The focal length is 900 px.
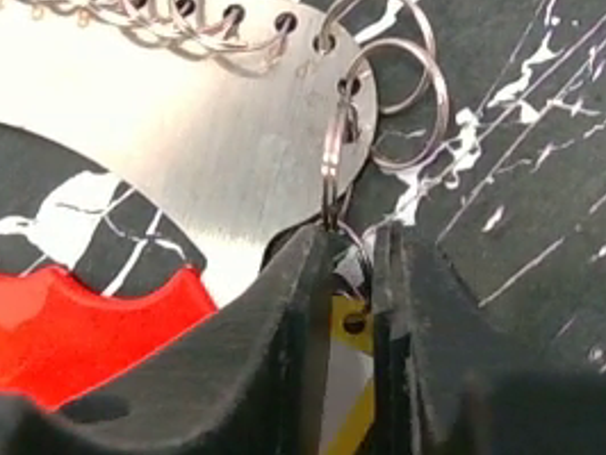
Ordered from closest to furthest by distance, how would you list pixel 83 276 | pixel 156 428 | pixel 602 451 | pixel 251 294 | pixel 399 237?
1. pixel 602 451
2. pixel 156 428
3. pixel 251 294
4. pixel 399 237
5. pixel 83 276

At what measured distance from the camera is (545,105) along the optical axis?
0.152 m

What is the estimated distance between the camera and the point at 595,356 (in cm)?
14.3

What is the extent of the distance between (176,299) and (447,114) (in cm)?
5.7

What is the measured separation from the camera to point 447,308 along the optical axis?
0.106 meters

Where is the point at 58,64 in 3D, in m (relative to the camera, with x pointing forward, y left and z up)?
(0.176, 0.047, 0.032)

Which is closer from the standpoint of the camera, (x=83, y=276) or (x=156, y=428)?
(x=156, y=428)

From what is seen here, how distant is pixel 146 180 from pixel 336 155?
3.6 cm

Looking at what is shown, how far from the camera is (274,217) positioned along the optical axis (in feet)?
0.527

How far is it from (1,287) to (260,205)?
0.049m

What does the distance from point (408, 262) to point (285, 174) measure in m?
0.043

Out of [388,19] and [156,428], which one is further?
[388,19]

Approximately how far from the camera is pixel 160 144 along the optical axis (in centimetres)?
16.8

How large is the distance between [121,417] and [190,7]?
4.34 inches

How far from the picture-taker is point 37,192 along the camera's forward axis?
0.175 meters

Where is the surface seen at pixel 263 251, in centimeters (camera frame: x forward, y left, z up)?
(16.0, 0.7, -0.4)

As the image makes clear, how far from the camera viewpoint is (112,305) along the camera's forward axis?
0.536 ft

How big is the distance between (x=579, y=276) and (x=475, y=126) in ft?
0.103

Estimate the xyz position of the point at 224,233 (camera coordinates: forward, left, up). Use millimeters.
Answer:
(163, 14, -1)

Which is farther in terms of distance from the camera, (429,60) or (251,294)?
(429,60)

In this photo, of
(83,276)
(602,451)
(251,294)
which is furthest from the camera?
(83,276)

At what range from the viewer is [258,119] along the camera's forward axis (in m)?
0.164

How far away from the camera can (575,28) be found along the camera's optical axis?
153 millimetres
